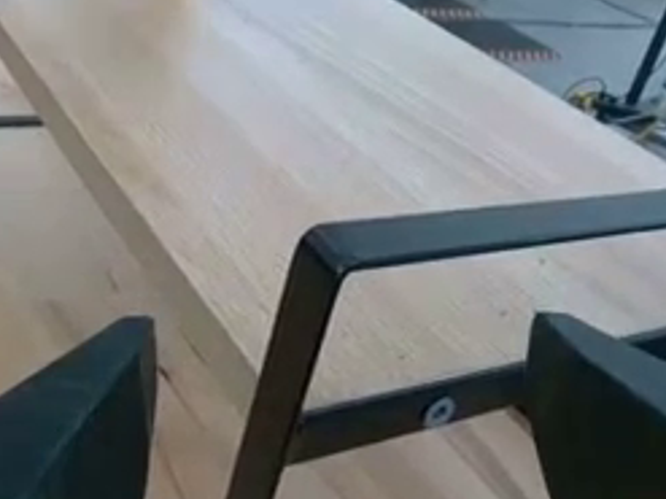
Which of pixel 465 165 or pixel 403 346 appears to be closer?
pixel 403 346

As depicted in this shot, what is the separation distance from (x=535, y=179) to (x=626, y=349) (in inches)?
6.60

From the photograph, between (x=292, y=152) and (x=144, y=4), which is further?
(x=144, y=4)

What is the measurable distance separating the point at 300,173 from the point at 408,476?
0.176m

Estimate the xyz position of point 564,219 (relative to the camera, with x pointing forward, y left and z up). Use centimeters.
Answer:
(15.7, -4.1, 0.5)

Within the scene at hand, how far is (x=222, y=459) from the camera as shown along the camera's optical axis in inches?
13.17

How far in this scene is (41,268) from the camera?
1.329 ft

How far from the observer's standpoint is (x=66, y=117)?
0.718 feet

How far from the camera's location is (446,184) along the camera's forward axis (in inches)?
9.40

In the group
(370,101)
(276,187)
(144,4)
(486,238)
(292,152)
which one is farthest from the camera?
(144,4)

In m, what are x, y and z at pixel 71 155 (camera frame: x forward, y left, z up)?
(0.218, 0.068, 0.024)

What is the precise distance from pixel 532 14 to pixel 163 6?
4800 millimetres

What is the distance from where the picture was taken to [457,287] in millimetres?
194

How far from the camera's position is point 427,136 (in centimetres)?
26.6

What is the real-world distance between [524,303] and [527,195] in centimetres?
5.9

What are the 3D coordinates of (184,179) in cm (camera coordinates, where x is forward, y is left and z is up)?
(20.5, 3.6, 1.7)

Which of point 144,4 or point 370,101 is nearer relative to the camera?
point 370,101

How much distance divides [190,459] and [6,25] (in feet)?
0.564

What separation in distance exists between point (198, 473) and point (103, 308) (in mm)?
104

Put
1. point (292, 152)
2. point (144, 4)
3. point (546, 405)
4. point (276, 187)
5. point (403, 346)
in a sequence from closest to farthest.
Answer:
point (546, 405) → point (403, 346) → point (276, 187) → point (292, 152) → point (144, 4)

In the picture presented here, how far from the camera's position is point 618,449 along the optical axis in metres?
0.085

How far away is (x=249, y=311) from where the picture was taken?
0.545 feet

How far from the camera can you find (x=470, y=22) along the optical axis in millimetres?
4386
